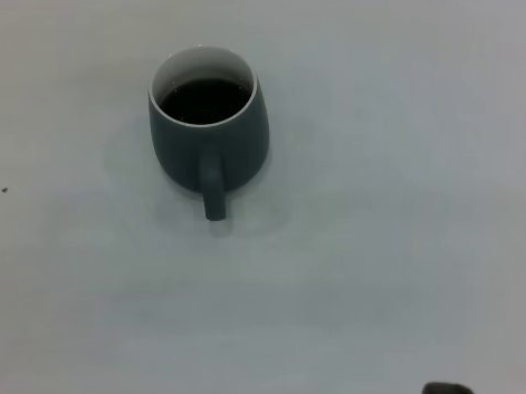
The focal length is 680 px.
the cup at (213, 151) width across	9 cm
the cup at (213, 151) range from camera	49 cm
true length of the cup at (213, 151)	14 cm
